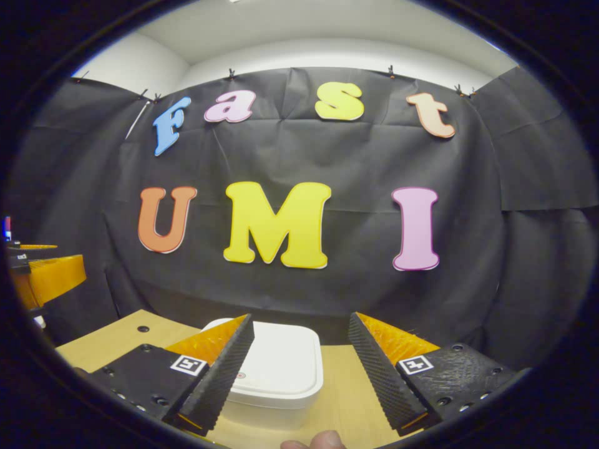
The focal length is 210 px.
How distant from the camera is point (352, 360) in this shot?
19.61 inches

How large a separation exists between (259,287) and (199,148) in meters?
0.66

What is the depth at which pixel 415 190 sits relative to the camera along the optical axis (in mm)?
568

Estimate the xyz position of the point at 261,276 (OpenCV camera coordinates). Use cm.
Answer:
(-12.2, 18.7, 60.3)

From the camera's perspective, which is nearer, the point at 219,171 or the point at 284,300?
the point at 284,300

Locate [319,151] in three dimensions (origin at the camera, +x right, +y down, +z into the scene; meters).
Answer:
(0.070, -0.286, 0.647)

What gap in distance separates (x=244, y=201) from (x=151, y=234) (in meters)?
0.45

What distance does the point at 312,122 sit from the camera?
667mm

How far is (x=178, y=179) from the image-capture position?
0.68m

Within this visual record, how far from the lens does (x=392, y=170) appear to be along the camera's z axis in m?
0.60

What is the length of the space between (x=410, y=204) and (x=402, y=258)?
0.641 ft

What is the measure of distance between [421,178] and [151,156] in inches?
46.12

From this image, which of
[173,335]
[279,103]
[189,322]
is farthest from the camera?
[279,103]

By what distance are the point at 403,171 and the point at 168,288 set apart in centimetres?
99.6

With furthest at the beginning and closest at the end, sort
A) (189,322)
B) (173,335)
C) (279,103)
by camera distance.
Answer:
1. (279,103)
2. (189,322)
3. (173,335)

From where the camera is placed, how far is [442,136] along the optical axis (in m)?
0.56

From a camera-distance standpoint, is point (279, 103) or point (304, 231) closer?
point (304, 231)

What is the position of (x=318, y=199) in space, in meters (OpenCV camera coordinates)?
(0.060, -0.090, 0.619)

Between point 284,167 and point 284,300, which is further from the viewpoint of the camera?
point 284,167

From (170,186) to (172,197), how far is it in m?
0.06

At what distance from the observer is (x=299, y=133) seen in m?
0.67

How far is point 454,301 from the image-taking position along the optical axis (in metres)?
0.51

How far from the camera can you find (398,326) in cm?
56.5
